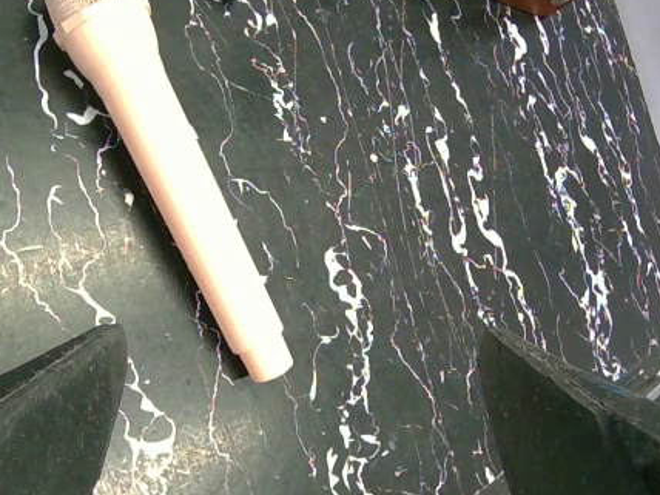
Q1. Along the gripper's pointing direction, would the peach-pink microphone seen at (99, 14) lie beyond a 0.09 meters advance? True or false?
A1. True.

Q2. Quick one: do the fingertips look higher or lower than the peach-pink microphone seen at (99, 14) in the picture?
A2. Lower.

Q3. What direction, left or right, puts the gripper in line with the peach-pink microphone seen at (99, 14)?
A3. Left.

